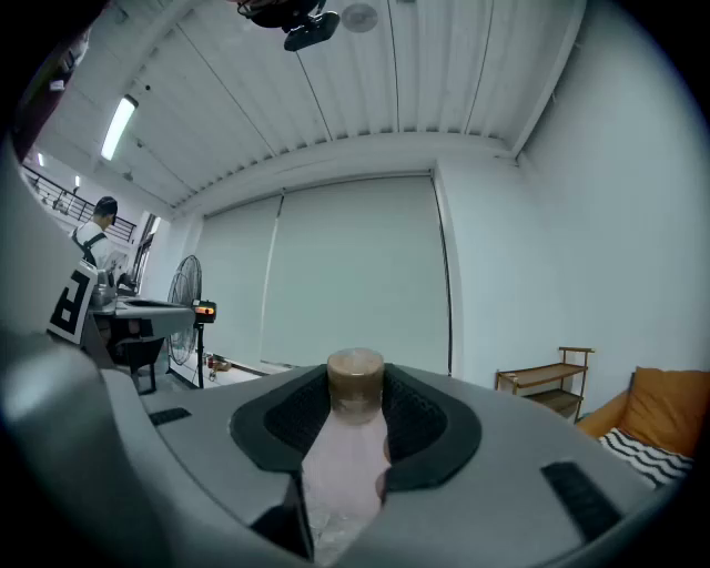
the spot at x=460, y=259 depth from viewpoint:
1.16 metres
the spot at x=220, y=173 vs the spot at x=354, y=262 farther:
the spot at x=220, y=173
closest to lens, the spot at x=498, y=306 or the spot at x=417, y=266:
the spot at x=498, y=306
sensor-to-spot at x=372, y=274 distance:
1.48 metres
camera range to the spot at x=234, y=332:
1.62 metres
